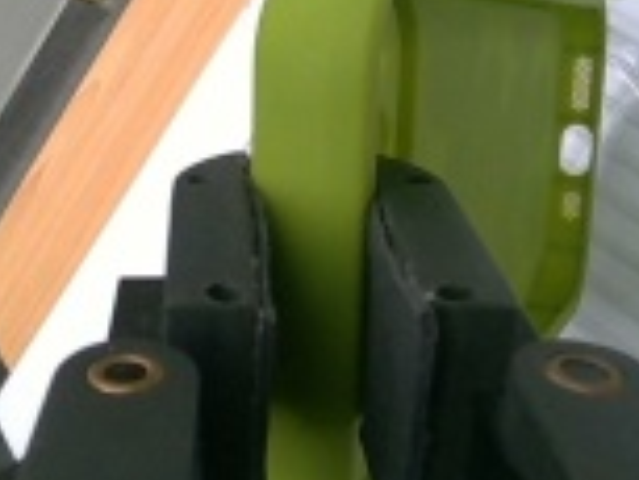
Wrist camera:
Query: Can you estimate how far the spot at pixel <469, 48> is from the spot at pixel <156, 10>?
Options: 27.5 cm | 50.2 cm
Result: 27.5 cm
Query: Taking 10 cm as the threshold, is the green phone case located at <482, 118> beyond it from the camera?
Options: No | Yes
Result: Yes
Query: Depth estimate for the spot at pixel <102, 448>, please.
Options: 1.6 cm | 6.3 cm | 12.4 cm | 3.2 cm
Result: 6.3 cm
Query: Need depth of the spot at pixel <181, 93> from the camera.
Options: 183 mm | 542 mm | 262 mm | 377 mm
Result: 377 mm
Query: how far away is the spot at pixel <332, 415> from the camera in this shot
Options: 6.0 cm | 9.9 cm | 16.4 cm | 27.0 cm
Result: 9.9 cm
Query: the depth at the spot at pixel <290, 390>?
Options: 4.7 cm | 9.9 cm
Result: 9.9 cm
